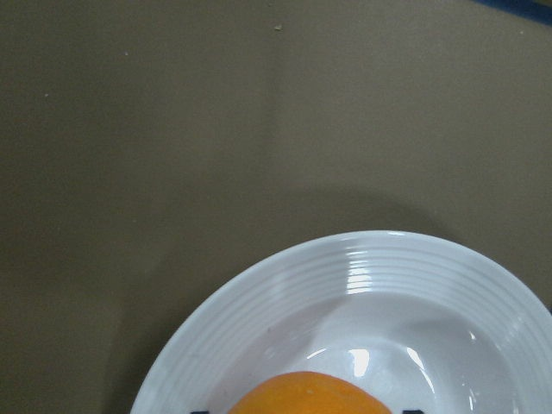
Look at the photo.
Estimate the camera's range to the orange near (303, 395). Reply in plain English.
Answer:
Looks like 14.5 cm.
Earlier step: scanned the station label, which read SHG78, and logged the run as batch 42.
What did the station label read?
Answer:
SHG78
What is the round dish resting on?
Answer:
a brownish-grey surface
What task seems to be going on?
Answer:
picking up or placing an orange item
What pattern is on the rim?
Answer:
concentric ridges
